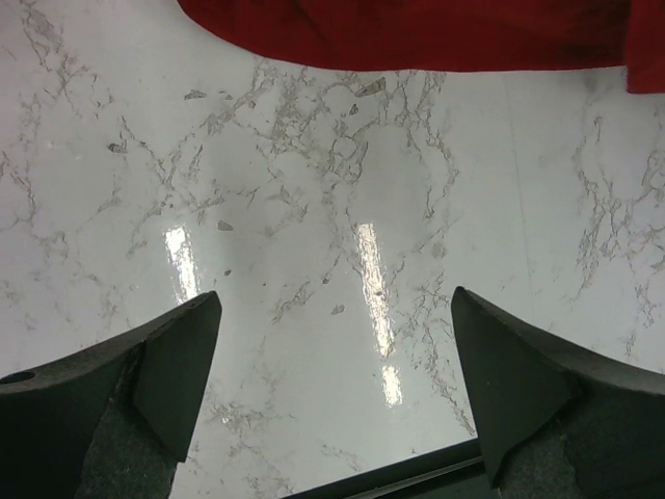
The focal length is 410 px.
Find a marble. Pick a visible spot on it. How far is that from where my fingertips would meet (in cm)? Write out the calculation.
Where the fingertips would meet: at (333, 302), depth ≈ 14.9 cm
Marble: at (179, 165), depth ≈ 27.9 cm
Forward = object depth - fingertip depth = 27.9 - 14.9 = 13.0 cm
Right of the fingertips ≈ -10.8 cm
Down from the fingertips ≈ -7.7 cm
Total distance = √(forward² + right² + down²) = √(13.0² + (-10.8)² + (-7.7)²) = 18.6 cm
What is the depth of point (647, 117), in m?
0.356
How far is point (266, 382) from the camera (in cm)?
30.6
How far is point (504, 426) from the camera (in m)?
0.103
